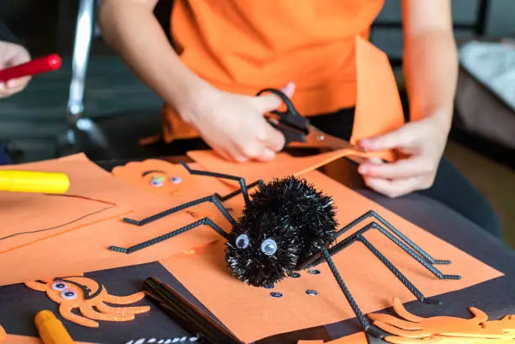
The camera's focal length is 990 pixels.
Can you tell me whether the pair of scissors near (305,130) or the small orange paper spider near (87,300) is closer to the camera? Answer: the small orange paper spider
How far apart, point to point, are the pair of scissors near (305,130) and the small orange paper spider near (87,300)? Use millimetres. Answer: approximately 399 mm
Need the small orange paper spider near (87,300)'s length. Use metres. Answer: approximately 0.095 m
